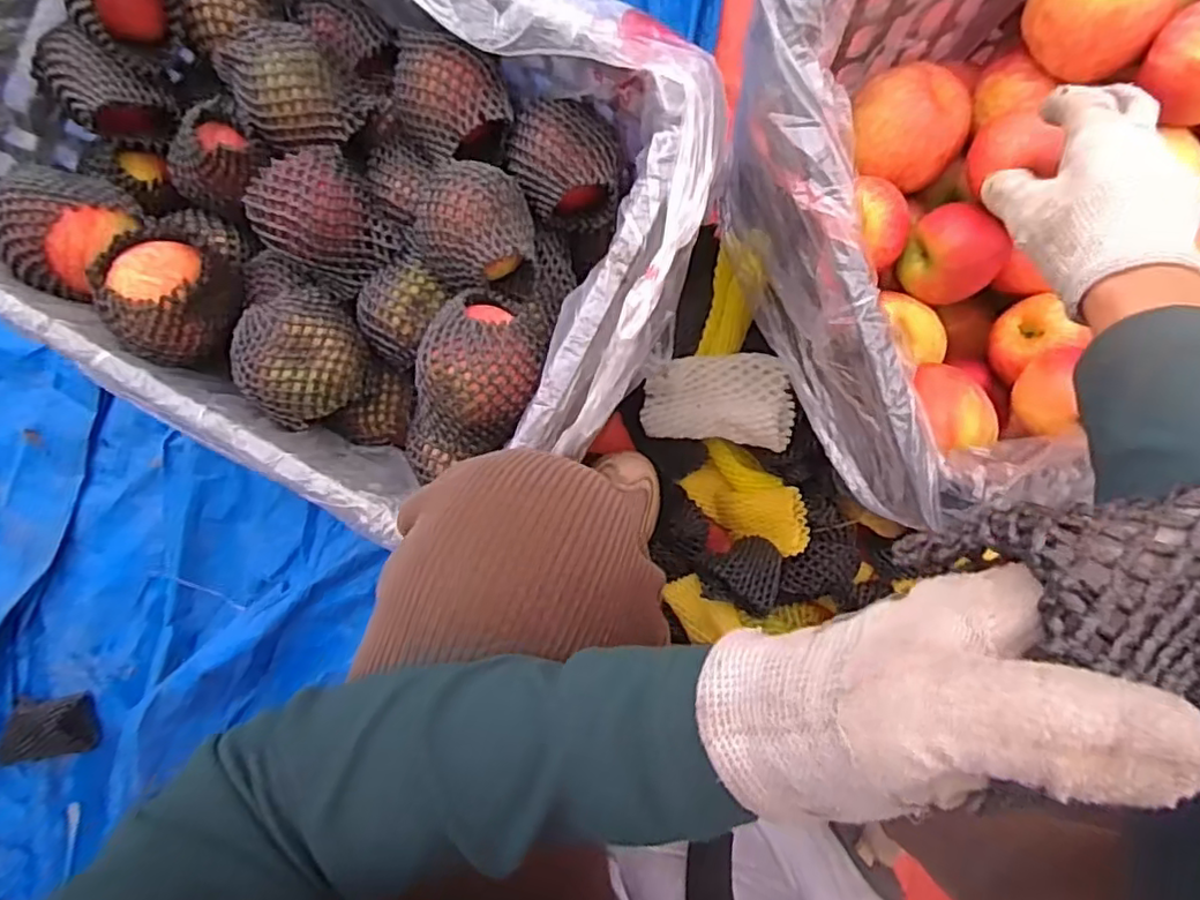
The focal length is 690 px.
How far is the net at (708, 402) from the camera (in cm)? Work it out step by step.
Edges: (643, 388), (796, 406)
Physical size ≈ 13.8 cm
Size in the image = √((796 − 643)² + (406 − 388)²) = 154 px
Distance from the camera = focal length × physical size / size in the image = 690 × 13.8 / 154 = 61.8 cm
